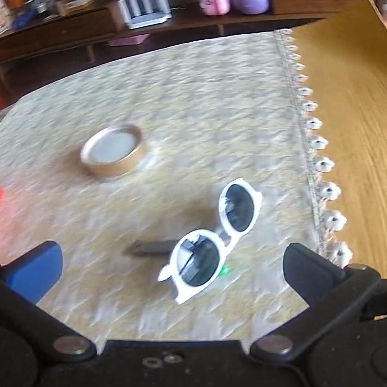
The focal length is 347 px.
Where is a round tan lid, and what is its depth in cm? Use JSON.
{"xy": [112, 150], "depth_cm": 40.0}
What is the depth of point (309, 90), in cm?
42.3
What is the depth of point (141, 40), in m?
2.03
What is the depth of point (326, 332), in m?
0.06
